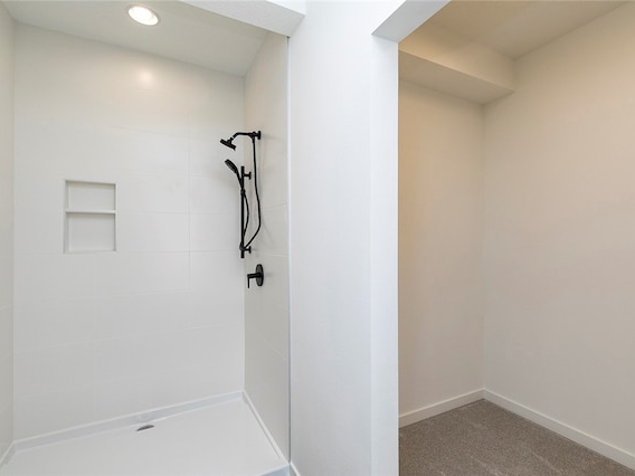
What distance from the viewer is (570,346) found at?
1874mm

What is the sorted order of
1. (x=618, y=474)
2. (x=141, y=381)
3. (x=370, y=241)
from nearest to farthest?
(x=370, y=241) → (x=618, y=474) → (x=141, y=381)

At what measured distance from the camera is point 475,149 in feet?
7.75

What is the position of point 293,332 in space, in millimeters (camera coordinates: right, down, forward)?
(-121, 489, 1575)

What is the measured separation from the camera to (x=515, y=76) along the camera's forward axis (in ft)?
7.12

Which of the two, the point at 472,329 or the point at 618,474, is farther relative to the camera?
the point at 472,329

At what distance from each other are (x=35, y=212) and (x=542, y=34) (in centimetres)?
329

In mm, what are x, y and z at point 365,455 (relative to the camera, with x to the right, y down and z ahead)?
(166, 749, 1039)

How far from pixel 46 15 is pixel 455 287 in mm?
3072

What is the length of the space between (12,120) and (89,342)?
1363mm

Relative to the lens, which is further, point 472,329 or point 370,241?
point 472,329

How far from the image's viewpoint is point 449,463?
1.69 m

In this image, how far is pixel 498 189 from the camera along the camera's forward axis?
2.29 meters

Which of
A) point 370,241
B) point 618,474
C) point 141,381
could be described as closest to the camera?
point 370,241

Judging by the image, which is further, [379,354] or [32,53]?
[32,53]

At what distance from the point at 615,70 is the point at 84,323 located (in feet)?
11.5

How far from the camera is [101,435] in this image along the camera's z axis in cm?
194

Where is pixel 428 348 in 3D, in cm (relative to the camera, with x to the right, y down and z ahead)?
(80, 79, 215)

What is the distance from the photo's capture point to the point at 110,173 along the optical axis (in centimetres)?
200

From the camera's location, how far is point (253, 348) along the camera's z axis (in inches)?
86.0

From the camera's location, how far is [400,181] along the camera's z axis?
2.06m

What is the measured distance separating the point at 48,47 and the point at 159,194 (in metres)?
1.02

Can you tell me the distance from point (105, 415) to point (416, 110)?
9.51 ft
